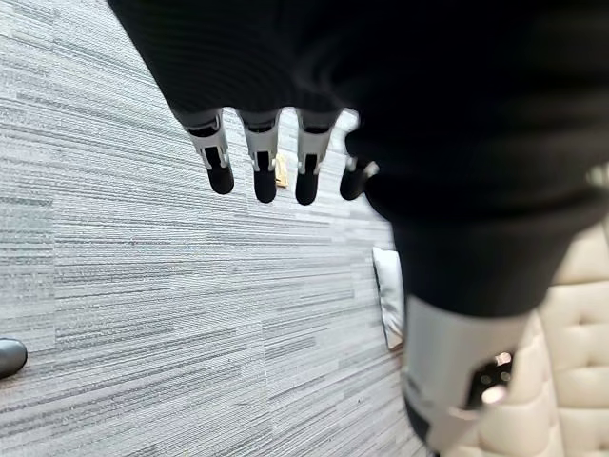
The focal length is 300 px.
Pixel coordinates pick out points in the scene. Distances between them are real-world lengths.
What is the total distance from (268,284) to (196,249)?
225 mm

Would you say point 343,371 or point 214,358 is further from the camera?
point 343,371

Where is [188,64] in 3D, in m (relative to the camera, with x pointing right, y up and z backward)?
(-0.028, 0.041, -0.068)

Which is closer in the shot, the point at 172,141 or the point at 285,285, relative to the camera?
the point at 172,141

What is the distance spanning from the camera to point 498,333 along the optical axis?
62mm

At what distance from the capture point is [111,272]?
0.574m

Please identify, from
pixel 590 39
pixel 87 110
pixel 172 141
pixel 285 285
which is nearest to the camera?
pixel 590 39

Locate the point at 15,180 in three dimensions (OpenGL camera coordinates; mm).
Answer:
(-489, 108, -491)

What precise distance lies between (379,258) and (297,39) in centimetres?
123.5

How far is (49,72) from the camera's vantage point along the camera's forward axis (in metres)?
0.537

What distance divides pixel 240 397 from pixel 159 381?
0.206 meters

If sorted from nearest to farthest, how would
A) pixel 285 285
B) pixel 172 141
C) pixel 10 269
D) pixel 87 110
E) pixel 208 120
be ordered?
pixel 208 120, pixel 10 269, pixel 87 110, pixel 172 141, pixel 285 285

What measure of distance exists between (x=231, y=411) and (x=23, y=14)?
2.922ft

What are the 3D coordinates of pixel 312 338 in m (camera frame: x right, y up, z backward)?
(0.005, -0.288, -0.922)

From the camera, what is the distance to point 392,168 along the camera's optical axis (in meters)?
0.061

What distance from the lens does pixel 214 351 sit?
27.48 inches

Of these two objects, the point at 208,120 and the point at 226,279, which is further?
the point at 226,279

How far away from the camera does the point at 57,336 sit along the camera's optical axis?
0.504 m

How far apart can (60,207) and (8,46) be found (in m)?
0.286

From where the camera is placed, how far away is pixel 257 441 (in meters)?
0.745

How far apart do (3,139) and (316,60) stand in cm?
67.5

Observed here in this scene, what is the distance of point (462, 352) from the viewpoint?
0.218 feet

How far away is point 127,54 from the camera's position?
63.8 centimetres
